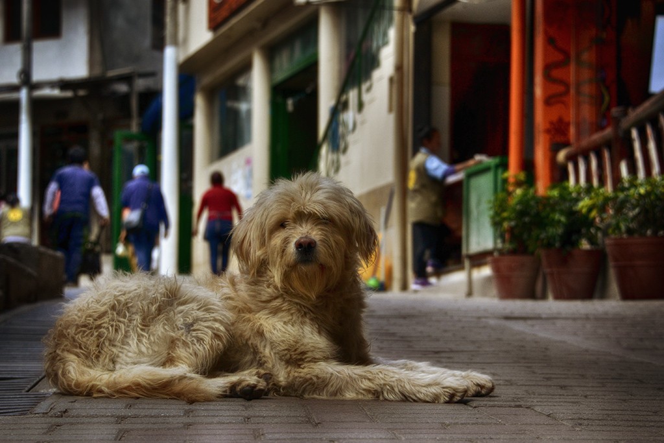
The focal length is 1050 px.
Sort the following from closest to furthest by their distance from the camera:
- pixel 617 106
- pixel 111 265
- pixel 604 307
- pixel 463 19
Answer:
pixel 604 307 < pixel 617 106 < pixel 463 19 < pixel 111 265

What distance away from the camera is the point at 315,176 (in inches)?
219

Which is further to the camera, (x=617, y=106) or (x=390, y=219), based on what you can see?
(x=390, y=219)

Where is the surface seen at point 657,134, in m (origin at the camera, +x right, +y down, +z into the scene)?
(3.52, -0.94, 11.38)

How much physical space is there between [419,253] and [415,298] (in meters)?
2.34

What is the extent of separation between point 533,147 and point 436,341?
7309mm

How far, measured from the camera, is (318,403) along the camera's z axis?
16.4ft

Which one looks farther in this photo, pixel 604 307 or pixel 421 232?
pixel 421 232

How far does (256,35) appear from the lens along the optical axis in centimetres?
2356

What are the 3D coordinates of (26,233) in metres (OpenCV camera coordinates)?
(-5.36, 0.21, 18.44)

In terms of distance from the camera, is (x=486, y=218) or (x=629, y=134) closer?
(x=629, y=134)

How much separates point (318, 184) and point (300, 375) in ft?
3.26

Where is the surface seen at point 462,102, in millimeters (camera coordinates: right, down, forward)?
(2042, -1874, 16484)

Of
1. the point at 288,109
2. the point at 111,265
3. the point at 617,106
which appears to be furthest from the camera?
the point at 111,265

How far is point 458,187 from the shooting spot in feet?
51.2

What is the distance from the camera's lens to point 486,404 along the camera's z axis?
16.5ft

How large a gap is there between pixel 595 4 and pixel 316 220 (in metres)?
8.97

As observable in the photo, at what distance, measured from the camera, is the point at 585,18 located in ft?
43.3

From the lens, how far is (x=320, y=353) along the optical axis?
534 centimetres

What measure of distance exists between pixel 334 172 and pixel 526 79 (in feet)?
21.6

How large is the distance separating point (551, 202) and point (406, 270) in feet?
15.5

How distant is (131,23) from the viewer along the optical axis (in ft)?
112

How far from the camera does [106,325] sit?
518 cm
